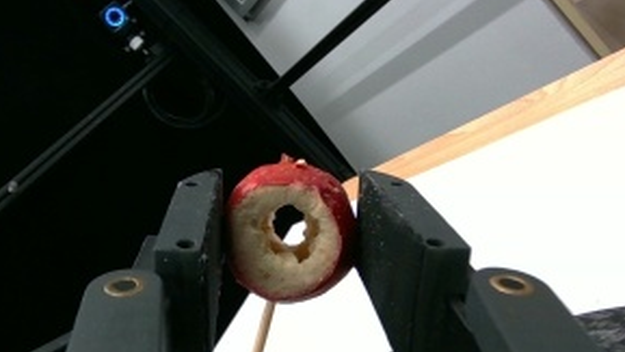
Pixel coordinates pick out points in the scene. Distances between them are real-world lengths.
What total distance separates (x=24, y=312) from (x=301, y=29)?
1.245 metres

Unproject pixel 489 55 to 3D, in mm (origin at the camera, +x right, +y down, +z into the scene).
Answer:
(530, -367, 1502)

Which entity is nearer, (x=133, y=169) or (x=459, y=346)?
(x=459, y=346)

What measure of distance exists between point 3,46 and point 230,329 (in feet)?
3.802

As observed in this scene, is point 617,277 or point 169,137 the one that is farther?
point 169,137

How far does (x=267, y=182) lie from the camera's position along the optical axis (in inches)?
3.54

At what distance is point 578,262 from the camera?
24.4 cm

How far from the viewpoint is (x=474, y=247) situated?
31.2 centimetres

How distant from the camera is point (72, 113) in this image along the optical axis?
1.284m

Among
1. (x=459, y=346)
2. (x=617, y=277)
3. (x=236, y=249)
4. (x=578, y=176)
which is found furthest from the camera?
(x=578, y=176)

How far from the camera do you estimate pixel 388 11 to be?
5.084 ft

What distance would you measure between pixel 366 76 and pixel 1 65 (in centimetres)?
116.8

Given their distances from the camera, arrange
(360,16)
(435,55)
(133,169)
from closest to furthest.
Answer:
(360,16), (133,169), (435,55)

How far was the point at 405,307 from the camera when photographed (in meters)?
0.078

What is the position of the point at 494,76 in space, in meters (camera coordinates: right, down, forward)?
(0.555, -0.308, 1.534)

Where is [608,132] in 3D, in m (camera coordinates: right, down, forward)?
(0.175, -0.026, 0.303)

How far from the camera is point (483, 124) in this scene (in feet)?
1.573

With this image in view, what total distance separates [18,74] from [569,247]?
1.379 meters

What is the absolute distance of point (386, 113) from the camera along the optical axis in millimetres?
1777

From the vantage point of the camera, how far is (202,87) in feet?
5.167

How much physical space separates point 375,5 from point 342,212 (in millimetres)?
1184

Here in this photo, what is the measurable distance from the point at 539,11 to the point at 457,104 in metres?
0.370

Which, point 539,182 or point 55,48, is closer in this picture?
point 539,182
